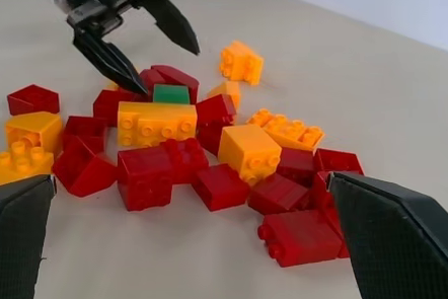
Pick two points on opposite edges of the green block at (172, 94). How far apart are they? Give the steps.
Actual span ≈ 3.1 cm
Edges: (153, 93), (189, 95)
Apparent span = sqrt((189 - 153)^2 + (95 - 93)^2) = 36 px
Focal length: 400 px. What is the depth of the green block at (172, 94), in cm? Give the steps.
Depth = focal length * actual span / apparent span = 400 * 3.1 / 36 = 34.4 cm
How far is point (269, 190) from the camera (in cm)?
27.3
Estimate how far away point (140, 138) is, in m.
0.310
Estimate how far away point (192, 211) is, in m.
0.272
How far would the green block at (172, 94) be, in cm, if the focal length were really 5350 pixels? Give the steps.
Depth = focal length * actual span / apparent span = 5350 * 3.1 / 36 = 460.7 cm
